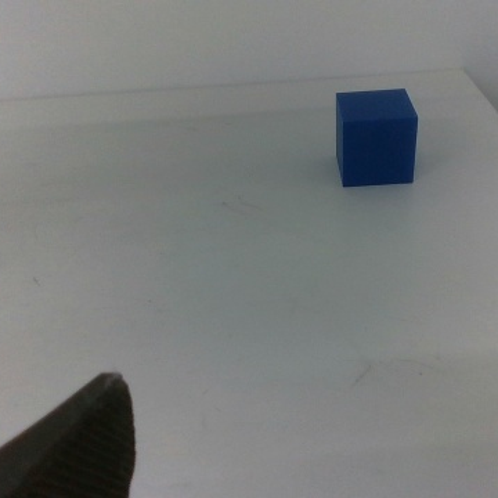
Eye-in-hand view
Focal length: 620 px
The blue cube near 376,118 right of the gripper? Yes.
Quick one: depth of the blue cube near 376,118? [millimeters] 422 millimeters.
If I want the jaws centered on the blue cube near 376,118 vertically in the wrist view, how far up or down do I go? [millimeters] Up: 11 millimeters.
